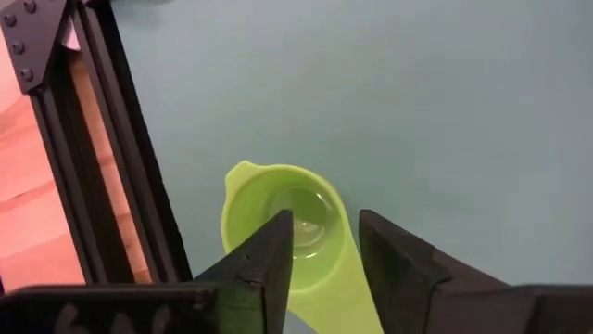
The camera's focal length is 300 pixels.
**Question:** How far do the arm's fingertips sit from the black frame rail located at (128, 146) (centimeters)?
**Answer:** 15.6 cm.

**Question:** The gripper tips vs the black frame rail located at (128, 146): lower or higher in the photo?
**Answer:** Lower.

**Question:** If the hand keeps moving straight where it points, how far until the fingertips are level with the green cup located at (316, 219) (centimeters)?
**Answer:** 5.4 cm.

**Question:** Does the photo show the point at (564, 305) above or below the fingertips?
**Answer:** Below.

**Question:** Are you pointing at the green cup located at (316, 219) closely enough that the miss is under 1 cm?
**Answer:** No.

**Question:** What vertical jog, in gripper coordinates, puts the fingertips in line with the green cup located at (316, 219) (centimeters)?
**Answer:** 2.9 cm down.

